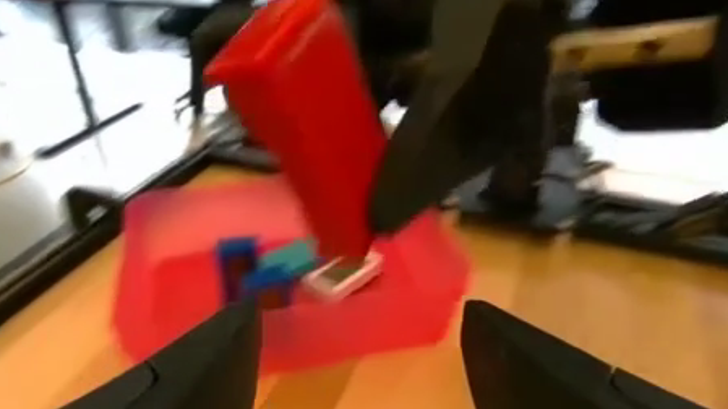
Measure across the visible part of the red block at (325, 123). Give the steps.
Actual span ~ 5.0 cm
Edges: (254, 14), (369, 190)
Span in the image = sqrt((369 - 254)**2 + (190 - 14)**2) = 210 px
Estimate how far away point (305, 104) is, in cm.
11.3
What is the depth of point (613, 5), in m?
0.159
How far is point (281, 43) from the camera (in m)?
0.108
